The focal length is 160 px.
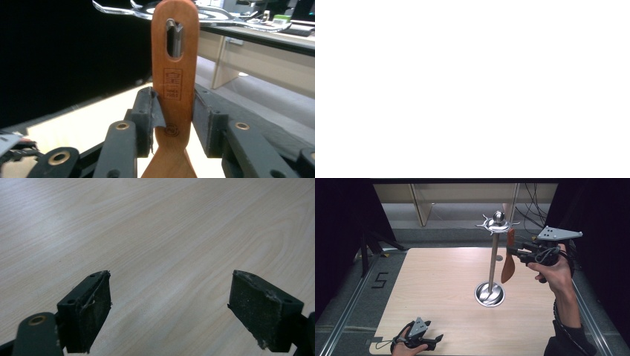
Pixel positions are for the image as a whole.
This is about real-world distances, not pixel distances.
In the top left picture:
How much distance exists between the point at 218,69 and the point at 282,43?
909 millimetres

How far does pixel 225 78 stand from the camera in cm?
198.6

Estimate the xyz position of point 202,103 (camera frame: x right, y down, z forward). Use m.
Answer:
(0.024, 0.008, 0.084)

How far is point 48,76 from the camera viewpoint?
0.63m

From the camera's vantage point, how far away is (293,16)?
158.2 centimetres

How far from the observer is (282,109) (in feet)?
5.53

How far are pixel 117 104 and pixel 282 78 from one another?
1442mm

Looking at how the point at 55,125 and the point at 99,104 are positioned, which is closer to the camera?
the point at 55,125

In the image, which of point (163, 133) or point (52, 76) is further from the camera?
point (52, 76)

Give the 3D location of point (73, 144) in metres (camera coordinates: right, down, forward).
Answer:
(-0.255, 0.170, 0.492)

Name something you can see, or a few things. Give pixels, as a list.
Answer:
- rack (122, 9)

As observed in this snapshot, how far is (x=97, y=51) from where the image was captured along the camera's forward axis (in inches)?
27.57

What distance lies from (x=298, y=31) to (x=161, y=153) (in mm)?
1729

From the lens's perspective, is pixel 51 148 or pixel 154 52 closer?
pixel 154 52

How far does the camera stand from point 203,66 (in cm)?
239.9

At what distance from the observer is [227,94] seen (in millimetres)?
1888

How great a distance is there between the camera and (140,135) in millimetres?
77
